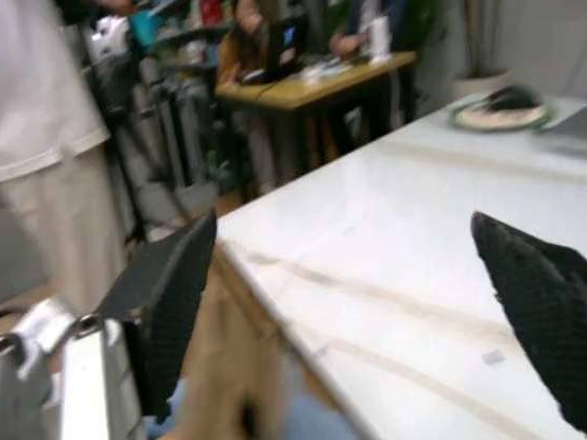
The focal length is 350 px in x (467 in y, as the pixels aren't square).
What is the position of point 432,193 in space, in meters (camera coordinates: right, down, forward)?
(0.231, -0.033, 0.559)

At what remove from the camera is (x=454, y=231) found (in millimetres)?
464

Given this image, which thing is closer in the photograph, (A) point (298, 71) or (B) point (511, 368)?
(B) point (511, 368)

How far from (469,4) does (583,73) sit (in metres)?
0.745

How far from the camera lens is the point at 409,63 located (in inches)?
69.07

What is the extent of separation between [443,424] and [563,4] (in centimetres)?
254.5

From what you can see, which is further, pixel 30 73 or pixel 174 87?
pixel 174 87

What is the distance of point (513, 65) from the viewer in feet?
7.621

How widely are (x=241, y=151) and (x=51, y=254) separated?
5.316 ft

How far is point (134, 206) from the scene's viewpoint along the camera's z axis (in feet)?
4.125

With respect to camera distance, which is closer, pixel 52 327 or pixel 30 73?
pixel 52 327

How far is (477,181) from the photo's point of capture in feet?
1.815

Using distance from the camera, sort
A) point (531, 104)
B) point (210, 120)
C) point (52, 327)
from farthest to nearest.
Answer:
point (210, 120) > point (531, 104) > point (52, 327)

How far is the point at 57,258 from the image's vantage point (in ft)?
3.170

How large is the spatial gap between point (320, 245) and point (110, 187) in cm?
82.2

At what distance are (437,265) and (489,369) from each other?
13.5cm

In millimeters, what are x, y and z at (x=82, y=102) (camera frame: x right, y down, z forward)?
(-581, -244, 966)

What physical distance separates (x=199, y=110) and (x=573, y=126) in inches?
112.83

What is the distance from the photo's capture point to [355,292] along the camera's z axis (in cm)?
41.8

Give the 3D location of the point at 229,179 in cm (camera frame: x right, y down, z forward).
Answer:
(-53.7, -25.7, 295.3)

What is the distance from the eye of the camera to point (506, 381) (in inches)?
11.17

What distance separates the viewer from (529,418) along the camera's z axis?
257mm

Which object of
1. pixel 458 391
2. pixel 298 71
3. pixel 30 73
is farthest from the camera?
pixel 298 71
